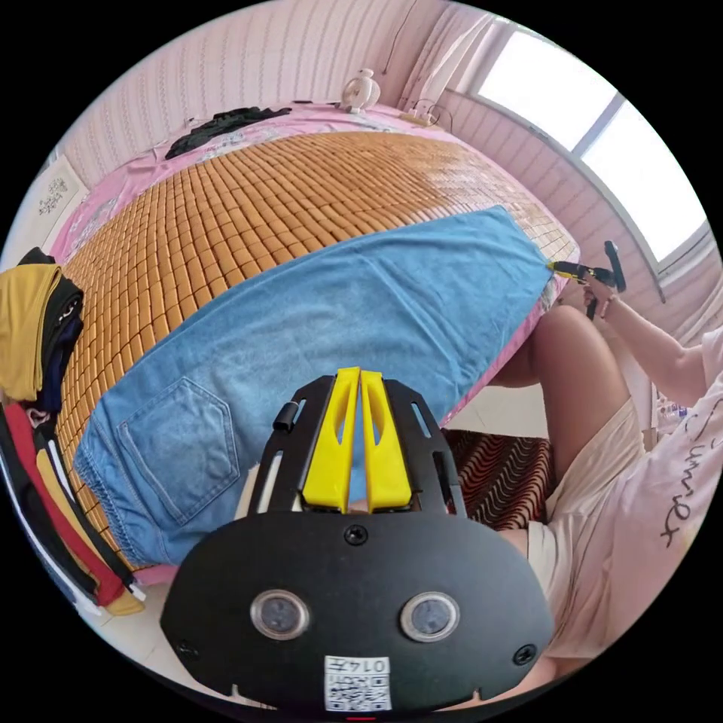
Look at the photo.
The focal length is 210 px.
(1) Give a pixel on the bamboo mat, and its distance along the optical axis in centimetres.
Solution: 226,203, 28.3cm
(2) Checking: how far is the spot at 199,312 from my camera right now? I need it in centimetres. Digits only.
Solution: 21.5
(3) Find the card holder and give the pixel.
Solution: card holder not found
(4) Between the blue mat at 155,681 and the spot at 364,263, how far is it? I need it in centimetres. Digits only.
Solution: can't see any blue mat
